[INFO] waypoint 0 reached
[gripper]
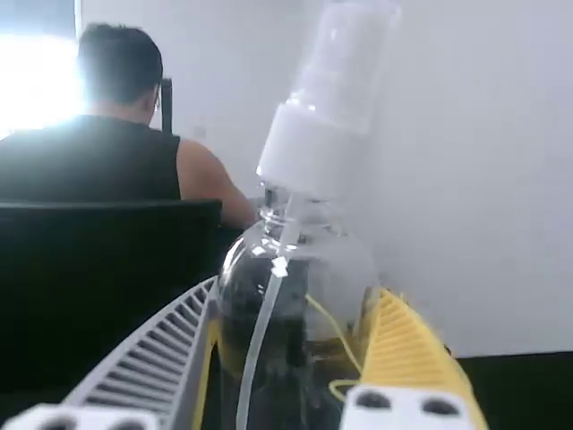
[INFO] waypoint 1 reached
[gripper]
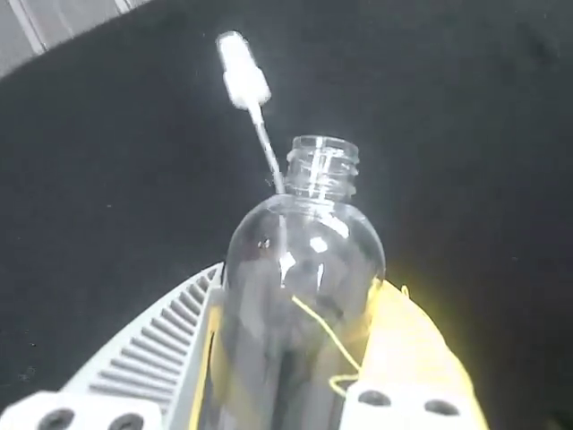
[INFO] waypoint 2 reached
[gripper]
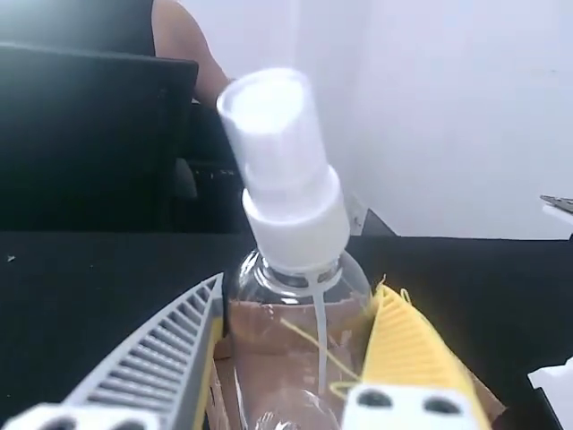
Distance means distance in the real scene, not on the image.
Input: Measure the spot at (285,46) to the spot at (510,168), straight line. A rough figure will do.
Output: 1.12 meters
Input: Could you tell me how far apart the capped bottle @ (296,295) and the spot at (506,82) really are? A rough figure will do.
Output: 1.01 meters
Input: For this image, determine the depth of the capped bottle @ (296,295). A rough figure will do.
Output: 0.11 meters
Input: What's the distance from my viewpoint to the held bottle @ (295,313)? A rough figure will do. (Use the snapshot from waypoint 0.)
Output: 0.10 meters
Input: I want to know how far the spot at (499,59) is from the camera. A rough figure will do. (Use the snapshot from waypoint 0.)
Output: 1.04 meters
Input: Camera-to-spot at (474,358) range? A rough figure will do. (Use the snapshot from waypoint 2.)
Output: 0.35 meters
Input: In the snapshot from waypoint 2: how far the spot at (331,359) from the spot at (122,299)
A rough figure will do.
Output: 0.29 meters
